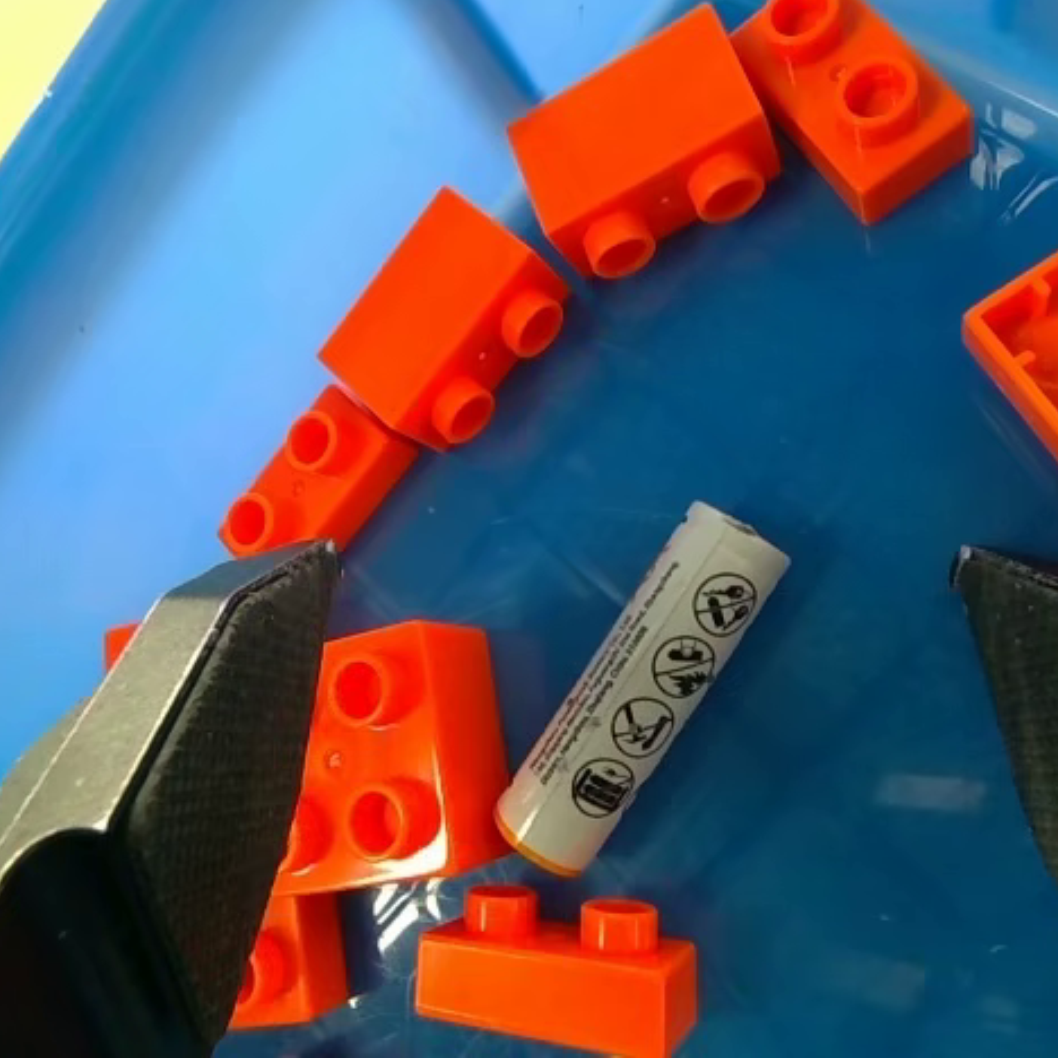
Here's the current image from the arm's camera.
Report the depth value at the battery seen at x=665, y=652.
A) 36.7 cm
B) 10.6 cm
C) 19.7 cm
B
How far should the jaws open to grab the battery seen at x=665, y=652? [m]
0.013 m.
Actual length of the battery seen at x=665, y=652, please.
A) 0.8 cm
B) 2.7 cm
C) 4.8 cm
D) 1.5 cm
C
